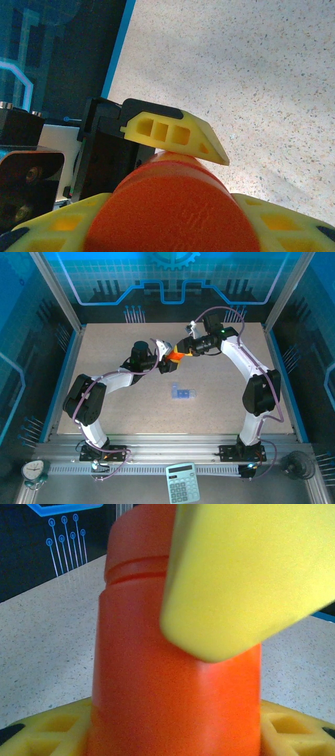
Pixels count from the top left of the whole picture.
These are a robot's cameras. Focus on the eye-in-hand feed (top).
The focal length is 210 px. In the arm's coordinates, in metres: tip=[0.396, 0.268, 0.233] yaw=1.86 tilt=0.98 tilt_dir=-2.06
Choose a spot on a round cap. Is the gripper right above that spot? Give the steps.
Round cap: at (173, 215)
Where the gripper would land: (307, 176)
Gap right in the picture ≈ 0.028 m, after correcting for the viewing angle (in raw pixels, the point is left of the landing spot)
Gap up in the picture ≈ 0.004 m
Picture right, in the arm's axes = (cos(yaw), sin(yaw)) = (cos(1.86), sin(1.86)) = (-0.285, 0.958)
Picture up, in the arm's axes = (-sin(yaw), cos(yaw)) = (-0.958, -0.285)
Move = gap right × picture right + gap up × picture up = 0.028 × (-0.285, 0.958) + 0.004 × (-0.958, -0.285) = (-0.012, 0.026) m
Goal = tip + move = (0.396, 0.268) + (-0.012, 0.026) = (0.384, 0.294) m
Length of the move = √((-0.012)² + 0.026²) = 0.029 m
Lined up (within 0.02 m)? 0.029 ≥ 0.02, so no
